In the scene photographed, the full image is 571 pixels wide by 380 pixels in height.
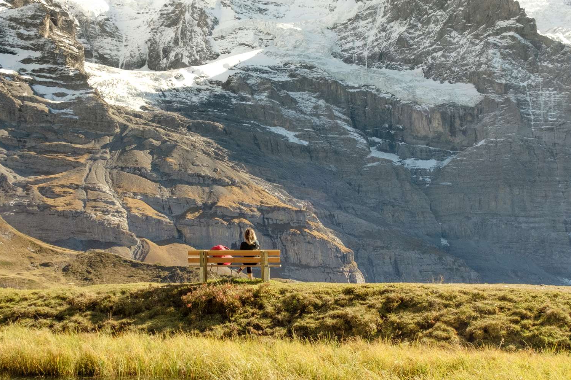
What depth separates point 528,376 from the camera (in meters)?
13.2

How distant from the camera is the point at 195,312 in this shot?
21.6m

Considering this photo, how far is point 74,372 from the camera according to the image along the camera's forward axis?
1707 cm

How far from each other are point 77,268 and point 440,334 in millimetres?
54468

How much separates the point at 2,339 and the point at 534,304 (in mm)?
15099

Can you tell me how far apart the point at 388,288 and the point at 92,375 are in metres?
9.76

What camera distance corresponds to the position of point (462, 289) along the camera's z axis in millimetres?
21608

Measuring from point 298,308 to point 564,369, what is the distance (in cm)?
906

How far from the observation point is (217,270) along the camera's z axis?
2572cm

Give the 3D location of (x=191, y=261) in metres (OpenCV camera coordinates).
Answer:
(-3.08, 2.38, 22.97)

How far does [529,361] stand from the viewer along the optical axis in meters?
14.7

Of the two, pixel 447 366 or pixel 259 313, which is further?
pixel 259 313

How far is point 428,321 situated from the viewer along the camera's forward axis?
19.7 metres

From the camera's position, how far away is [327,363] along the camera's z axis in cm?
1532

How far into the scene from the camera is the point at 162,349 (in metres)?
17.7

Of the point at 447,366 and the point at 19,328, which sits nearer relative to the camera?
the point at 447,366

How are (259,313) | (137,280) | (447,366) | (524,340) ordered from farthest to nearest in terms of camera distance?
(137,280), (259,313), (524,340), (447,366)

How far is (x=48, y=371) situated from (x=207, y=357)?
4041 mm

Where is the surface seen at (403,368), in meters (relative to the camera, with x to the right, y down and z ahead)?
(2.58, 3.89, 15.00)

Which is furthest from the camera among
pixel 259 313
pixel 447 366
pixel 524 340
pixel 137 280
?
pixel 137 280

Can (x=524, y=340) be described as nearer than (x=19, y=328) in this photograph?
Yes

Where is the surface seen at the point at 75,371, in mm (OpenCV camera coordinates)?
(-5099, 4425, 17111)

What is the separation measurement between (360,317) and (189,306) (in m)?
5.36
